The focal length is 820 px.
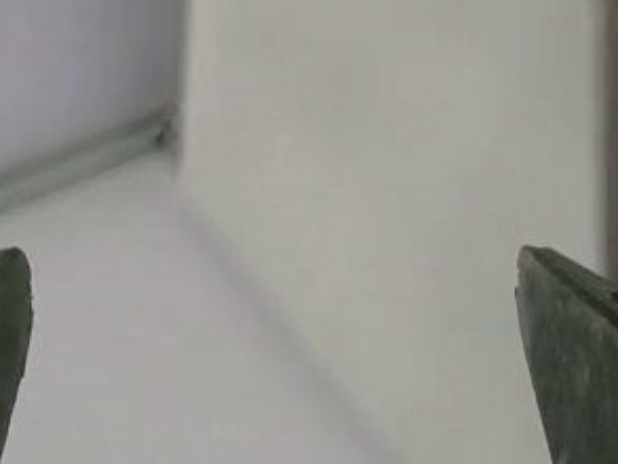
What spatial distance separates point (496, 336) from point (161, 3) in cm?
38.1

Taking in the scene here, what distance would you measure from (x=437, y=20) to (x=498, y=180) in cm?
8.1

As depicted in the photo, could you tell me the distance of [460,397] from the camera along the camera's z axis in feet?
1.649

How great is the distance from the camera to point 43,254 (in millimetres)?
665

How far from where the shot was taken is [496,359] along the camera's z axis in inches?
17.94

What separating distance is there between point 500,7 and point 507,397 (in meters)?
0.222

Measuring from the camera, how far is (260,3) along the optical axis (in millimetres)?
500

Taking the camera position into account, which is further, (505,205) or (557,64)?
(505,205)

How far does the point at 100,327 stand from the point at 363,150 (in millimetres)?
274

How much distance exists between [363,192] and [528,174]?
5.35 inches

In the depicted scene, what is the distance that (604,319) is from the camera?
11.2 cm

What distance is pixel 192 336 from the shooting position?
639 mm

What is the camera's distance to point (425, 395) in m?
0.534

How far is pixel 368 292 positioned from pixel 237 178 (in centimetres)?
15.2

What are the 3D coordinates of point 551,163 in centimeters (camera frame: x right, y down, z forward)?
(10.7, -3.1, 36.3)

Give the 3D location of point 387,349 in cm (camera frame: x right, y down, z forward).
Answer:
(5.1, 7.6, 55.0)

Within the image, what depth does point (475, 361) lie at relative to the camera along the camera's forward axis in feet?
1.555

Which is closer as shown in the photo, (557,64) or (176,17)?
(557,64)

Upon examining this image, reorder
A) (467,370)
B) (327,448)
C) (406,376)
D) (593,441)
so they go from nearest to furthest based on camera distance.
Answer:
1. (593,441)
2. (467,370)
3. (406,376)
4. (327,448)

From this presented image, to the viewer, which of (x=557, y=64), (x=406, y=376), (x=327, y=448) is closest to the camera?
(x=557, y=64)

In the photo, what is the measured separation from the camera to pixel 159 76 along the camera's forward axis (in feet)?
2.330

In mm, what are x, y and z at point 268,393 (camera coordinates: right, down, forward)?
(-30, 119, 620)
